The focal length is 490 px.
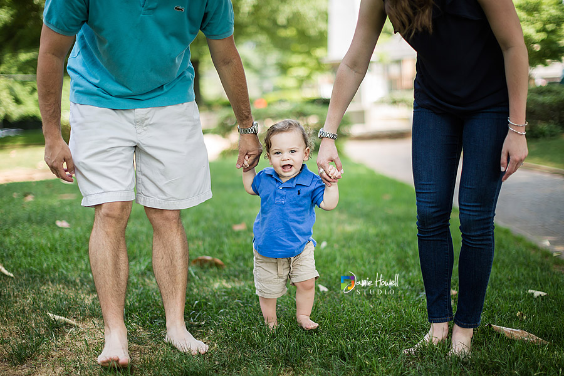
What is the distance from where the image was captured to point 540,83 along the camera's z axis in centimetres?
775

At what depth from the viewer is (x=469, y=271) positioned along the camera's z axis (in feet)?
7.30

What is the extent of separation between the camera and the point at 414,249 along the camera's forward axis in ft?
13.3

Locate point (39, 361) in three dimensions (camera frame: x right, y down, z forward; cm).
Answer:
(-113, 81, 229)

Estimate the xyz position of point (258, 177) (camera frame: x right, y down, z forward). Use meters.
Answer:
(-0.12, -0.05, 2.58)

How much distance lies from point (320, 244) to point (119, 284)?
2.28 meters

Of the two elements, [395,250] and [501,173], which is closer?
[501,173]

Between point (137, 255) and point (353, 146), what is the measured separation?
12.0 meters

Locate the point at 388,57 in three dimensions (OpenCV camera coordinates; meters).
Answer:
(4.51, -5.49, 20.67)

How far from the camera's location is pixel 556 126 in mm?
9070

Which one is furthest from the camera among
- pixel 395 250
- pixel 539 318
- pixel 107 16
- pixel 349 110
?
pixel 349 110

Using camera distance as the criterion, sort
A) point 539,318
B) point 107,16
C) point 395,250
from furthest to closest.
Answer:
point 395,250, point 539,318, point 107,16

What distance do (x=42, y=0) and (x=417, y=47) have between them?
628cm

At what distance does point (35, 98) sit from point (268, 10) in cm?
1056

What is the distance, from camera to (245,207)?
229 inches

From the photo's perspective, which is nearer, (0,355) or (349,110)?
(0,355)

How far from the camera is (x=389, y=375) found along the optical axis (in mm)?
2035

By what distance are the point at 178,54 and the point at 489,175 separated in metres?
1.52

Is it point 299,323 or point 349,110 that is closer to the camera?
point 299,323

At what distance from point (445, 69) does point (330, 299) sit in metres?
1.54

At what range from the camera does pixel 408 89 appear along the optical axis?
23219 millimetres

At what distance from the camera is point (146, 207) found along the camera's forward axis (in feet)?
8.21

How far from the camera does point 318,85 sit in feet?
95.2
